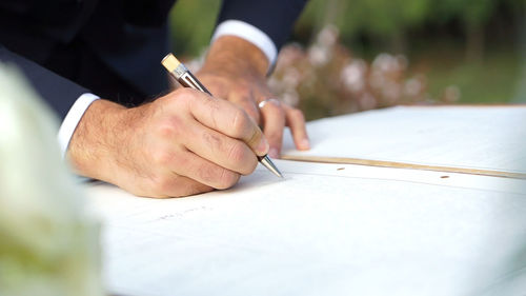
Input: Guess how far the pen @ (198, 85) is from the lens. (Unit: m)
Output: approximately 0.715 m
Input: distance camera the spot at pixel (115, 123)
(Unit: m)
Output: approximately 0.694 m
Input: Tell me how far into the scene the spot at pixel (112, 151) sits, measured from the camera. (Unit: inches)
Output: approximately 27.1 in
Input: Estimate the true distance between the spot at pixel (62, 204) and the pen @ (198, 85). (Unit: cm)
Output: approximately 36.6 cm
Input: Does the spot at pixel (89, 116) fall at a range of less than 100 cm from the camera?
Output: yes
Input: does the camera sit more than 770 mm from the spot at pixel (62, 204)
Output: no
